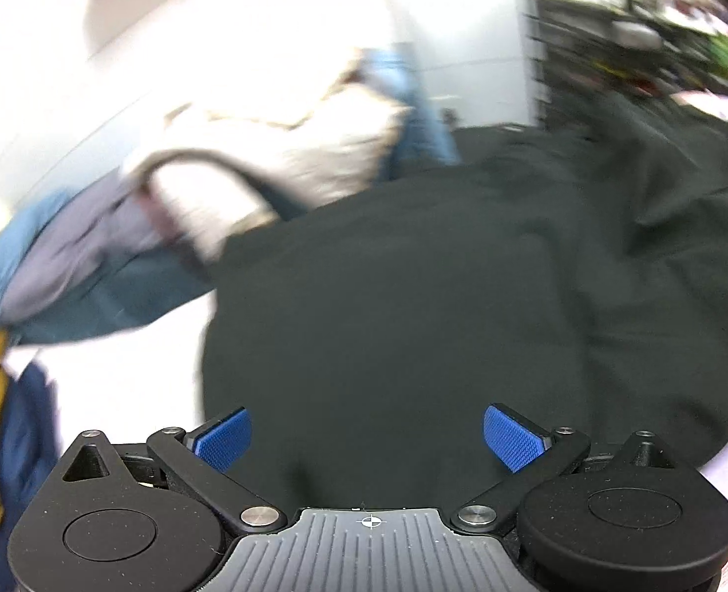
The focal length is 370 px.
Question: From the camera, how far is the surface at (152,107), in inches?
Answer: Close to 41.9 in.

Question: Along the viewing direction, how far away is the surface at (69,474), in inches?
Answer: Its depth is about 2.5 in.

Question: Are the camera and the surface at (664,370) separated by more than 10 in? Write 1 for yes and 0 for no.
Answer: 0

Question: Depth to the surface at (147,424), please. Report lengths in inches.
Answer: Close to 11.3 in.

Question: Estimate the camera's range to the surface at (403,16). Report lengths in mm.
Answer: Somewhere near 893 mm.

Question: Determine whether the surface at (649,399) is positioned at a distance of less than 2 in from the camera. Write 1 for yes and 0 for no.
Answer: 0

